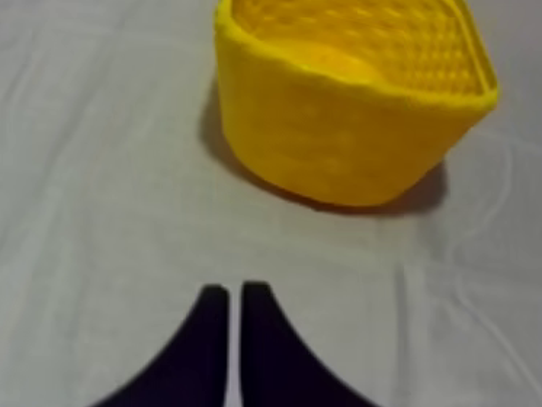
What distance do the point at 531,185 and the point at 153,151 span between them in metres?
0.311

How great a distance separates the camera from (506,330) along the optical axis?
0.337 metres

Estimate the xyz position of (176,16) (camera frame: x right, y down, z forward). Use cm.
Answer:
(-8.6, -17.0, 49.1)

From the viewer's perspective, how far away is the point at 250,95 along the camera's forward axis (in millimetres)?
315

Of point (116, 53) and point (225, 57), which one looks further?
point (116, 53)

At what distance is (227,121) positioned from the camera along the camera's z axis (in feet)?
1.162

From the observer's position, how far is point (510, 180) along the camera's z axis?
44.4 cm

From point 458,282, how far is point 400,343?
70 millimetres

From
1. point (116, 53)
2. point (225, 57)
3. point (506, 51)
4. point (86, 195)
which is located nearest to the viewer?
point (225, 57)

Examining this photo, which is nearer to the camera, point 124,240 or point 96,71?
point 124,240

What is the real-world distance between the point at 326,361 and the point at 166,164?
16.3 cm

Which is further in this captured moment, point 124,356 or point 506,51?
point 506,51

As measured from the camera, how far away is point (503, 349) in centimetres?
32.6

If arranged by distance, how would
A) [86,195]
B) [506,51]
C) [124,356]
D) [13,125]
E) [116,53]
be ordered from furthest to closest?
[506,51], [116,53], [13,125], [86,195], [124,356]

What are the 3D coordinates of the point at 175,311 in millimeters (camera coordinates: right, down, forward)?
(-51, 58, 295)

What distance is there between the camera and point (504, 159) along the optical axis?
0.461m

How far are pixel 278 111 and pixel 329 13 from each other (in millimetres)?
208

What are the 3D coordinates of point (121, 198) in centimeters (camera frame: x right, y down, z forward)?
(-9.1, -0.3, 33.8)

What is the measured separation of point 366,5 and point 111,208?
289mm

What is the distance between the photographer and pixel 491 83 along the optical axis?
33.4 centimetres

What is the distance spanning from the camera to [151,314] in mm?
290

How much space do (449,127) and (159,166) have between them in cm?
18.3

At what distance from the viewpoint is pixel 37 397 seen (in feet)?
0.797
